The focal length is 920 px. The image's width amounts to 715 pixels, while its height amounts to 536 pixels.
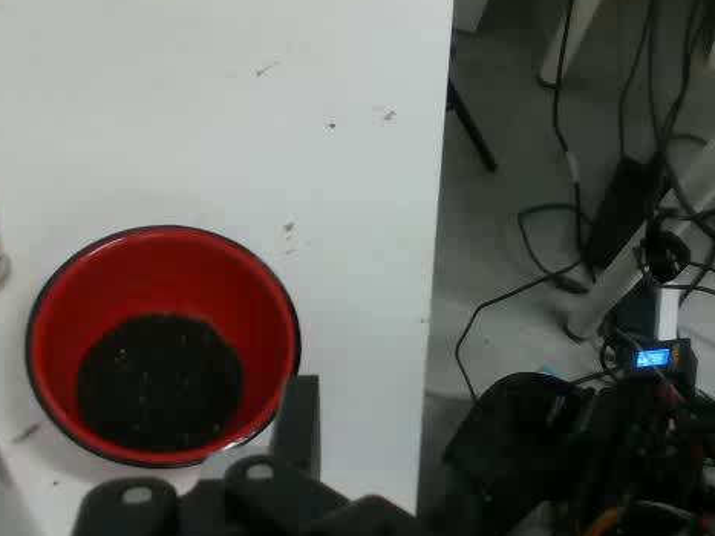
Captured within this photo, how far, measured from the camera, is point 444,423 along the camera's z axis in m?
1.21

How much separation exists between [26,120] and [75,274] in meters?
0.17

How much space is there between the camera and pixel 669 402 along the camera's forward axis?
89.7 centimetres

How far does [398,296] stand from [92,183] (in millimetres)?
227

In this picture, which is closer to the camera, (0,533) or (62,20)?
(0,533)

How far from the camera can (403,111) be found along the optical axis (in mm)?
729

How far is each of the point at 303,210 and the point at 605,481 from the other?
41.8 centimetres

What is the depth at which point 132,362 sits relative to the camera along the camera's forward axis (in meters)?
0.57

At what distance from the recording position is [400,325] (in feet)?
2.09

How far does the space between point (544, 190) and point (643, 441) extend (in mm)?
613

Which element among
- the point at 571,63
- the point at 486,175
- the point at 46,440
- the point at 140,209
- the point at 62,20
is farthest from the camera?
the point at 571,63

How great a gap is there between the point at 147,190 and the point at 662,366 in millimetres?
543

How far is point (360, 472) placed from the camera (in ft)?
1.91

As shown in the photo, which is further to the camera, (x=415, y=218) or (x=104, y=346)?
(x=415, y=218)

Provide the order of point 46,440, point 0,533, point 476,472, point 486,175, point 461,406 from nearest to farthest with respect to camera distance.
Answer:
point 0,533
point 46,440
point 476,472
point 461,406
point 486,175

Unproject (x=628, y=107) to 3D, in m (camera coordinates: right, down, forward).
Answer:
(0.439, -0.259, 1.510)

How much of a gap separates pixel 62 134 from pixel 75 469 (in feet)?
0.81

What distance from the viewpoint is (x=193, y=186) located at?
666 mm

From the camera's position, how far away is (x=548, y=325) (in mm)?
1317

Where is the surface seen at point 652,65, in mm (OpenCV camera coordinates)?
(492, -338, 1557)

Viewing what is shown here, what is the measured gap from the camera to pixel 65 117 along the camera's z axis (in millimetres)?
676

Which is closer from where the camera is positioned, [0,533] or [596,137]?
[0,533]

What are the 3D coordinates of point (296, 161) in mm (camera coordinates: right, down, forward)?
(-45, -79, 690)
